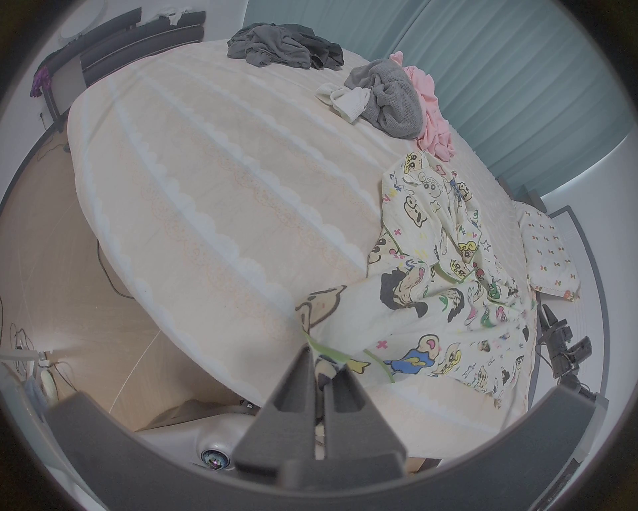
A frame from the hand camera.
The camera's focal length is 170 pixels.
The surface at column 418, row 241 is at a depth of 18 centimetres.
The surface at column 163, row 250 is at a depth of 11 centimetres.
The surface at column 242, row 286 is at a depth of 12 centimetres.
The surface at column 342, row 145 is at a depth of 22 centimetres.
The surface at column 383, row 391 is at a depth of 13 centimetres.
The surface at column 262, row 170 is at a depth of 16 centimetres.
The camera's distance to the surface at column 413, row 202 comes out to 20 centimetres.
